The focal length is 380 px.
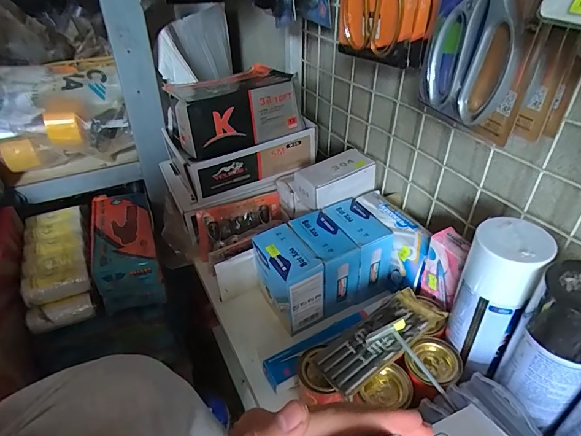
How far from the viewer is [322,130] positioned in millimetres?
747

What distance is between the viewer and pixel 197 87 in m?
0.669

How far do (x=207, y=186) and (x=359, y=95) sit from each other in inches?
11.34

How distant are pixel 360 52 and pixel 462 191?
221 millimetres

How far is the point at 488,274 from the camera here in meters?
0.350

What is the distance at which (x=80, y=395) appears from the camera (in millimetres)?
313

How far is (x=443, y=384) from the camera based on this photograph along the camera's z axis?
0.386 metres

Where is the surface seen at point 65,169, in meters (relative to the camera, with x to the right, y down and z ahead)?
(-0.439, -0.095, 0.739)

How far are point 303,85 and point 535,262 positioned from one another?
0.559 m

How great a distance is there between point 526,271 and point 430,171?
0.241 m

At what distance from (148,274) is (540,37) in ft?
1.808

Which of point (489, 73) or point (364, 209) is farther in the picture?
point (364, 209)

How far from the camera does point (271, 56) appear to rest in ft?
3.278

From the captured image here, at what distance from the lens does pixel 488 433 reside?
0.317 m

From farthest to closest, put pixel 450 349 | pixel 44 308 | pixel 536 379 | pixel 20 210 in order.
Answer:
pixel 20 210 → pixel 44 308 → pixel 450 349 → pixel 536 379

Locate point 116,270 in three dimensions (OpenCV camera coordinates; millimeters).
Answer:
(-265, 80, 579)

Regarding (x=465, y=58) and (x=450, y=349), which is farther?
(x=450, y=349)

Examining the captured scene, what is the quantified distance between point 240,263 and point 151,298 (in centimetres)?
19.0

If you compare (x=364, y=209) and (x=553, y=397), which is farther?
(x=364, y=209)

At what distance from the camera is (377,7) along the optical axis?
43.8cm

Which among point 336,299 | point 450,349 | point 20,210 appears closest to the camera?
point 450,349

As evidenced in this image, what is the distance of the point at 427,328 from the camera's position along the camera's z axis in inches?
17.08

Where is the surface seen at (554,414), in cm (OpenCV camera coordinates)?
(23.5, 17.4, 34.8)
